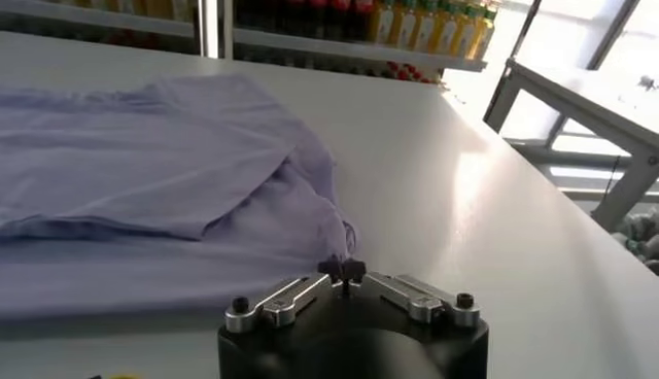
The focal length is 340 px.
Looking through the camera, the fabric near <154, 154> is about 32.3 centimeters away.
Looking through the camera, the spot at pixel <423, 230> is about 30.8 centimeters away.
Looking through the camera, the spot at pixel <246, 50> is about 122.9 centimeters away.
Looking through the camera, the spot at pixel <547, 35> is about 187.8 centimeters away.
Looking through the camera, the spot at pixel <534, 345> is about 22.7 centimeters away.
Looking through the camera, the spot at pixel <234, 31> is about 101.2 centimeters away.
